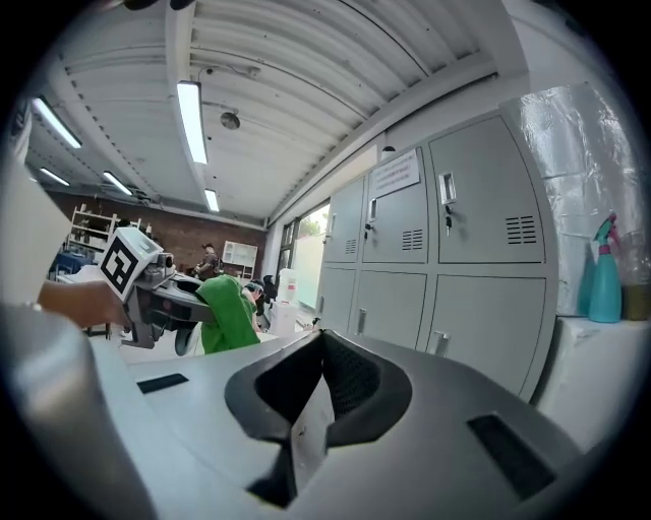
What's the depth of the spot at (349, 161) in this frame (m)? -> 1.630 m
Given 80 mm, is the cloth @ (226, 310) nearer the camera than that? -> No
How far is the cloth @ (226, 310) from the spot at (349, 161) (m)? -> 1.930 m
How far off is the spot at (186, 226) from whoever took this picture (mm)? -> 3596 mm
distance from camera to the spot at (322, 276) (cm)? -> 85.8 cm
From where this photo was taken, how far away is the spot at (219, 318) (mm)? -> 167 mm
